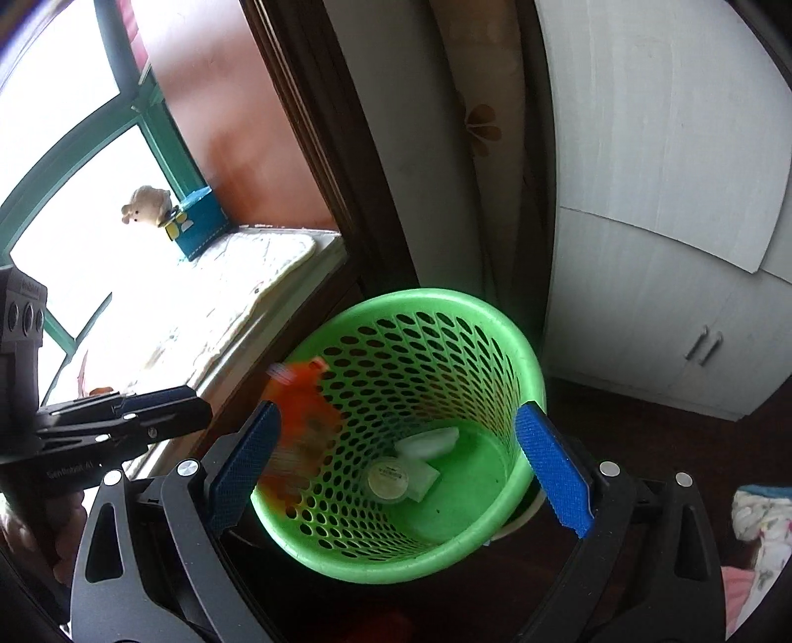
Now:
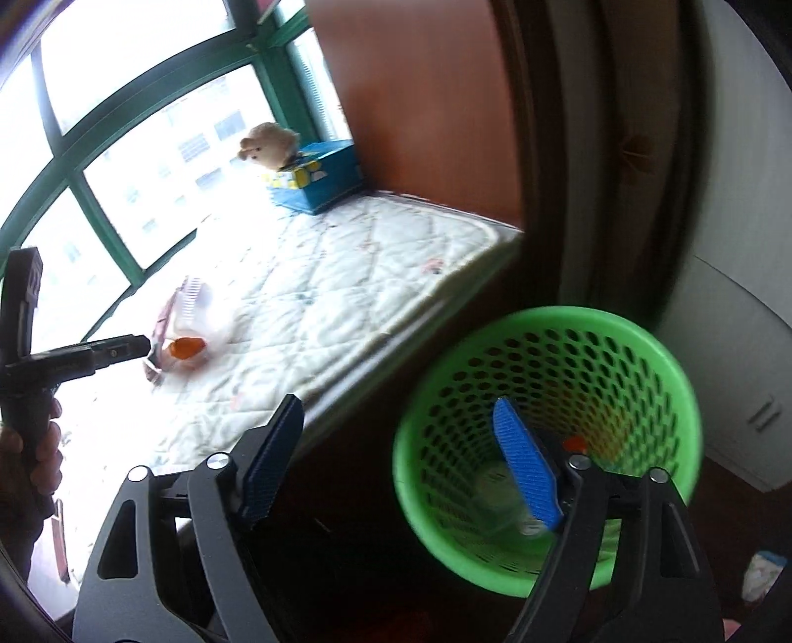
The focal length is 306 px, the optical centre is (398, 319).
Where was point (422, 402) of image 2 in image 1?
hidden
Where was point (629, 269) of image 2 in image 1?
[510, 240]
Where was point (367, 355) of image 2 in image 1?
[207, 375]
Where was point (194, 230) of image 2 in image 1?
[110, 294]
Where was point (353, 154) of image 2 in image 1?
[215, 199]
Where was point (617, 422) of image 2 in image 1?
[489, 395]
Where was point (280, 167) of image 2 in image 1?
[158, 224]
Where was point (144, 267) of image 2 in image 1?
[75, 336]
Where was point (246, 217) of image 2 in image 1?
[147, 273]
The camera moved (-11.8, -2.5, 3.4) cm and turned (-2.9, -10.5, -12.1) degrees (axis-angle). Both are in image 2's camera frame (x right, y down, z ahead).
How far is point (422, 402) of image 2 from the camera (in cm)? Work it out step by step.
Match in image 1: hidden, so can't triangulate
Estimated depth ≈ 27.6 cm
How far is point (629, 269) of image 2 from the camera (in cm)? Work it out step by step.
Match in image 1: (510, 240)
Lens distortion: too large to triangulate
Estimated depth ≈ 51.1 cm
